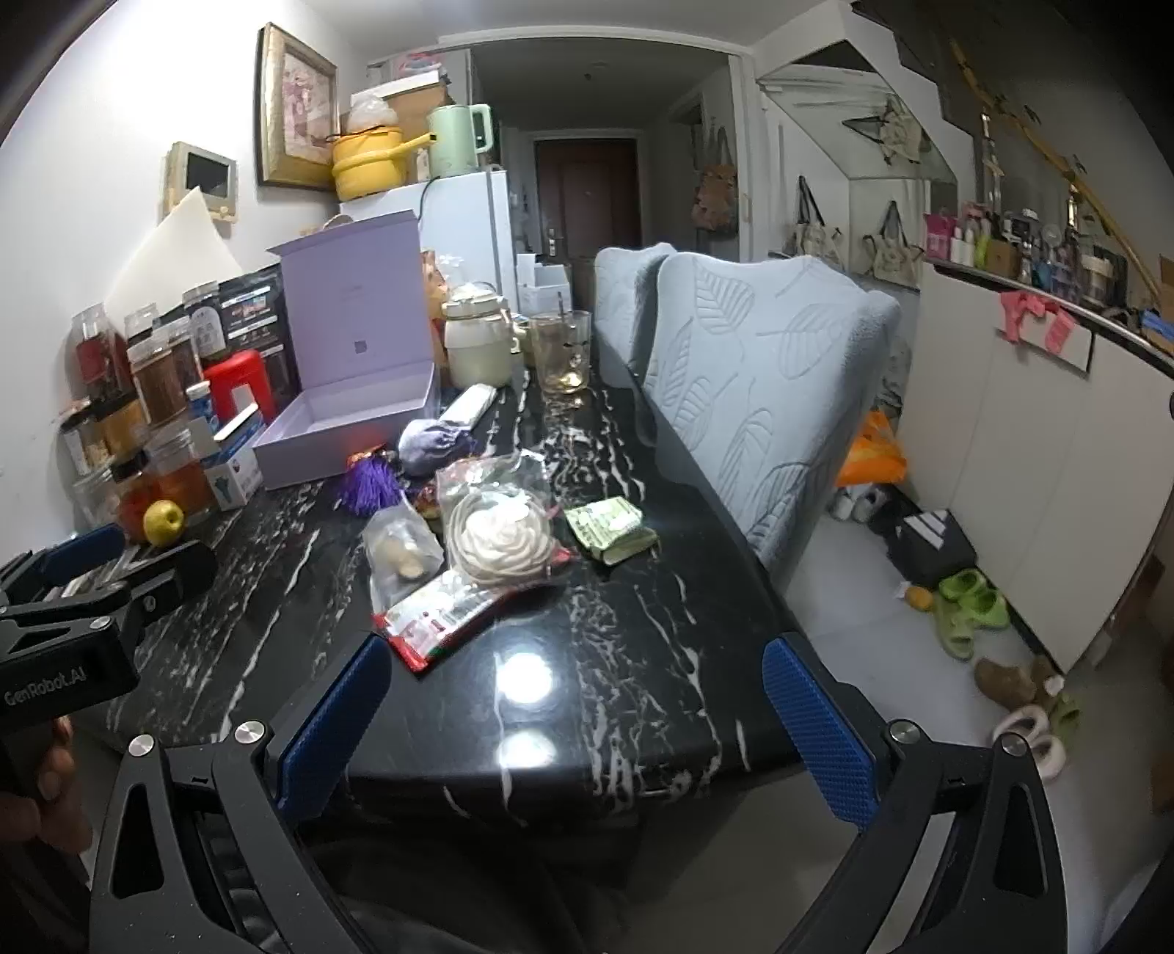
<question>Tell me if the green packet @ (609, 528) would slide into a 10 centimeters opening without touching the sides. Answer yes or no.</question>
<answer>Yes</answer>
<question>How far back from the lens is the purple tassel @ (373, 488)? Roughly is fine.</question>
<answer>40 centimeters</answer>
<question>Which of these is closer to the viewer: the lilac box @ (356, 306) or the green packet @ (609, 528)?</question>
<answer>The green packet</answer>
